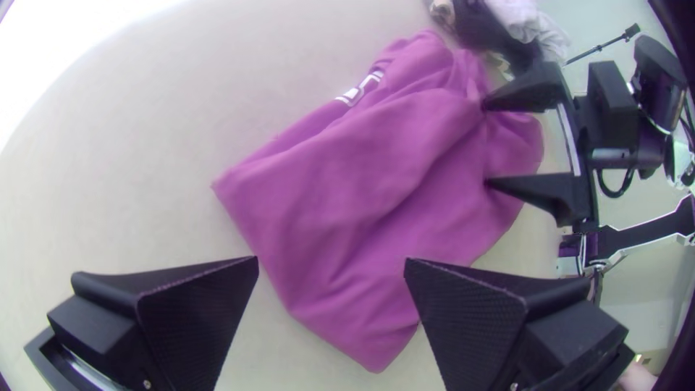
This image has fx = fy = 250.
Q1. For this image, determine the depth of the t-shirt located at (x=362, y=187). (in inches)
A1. about 5.3 inches

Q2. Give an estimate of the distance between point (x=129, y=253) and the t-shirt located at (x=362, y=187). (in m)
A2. about 0.146 meters

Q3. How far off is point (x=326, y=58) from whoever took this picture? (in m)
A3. about 0.187 meters

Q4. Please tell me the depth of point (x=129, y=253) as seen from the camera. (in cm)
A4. about 11.3 centimeters

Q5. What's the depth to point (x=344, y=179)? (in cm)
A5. about 13.3 centimeters

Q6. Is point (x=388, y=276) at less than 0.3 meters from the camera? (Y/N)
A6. Y

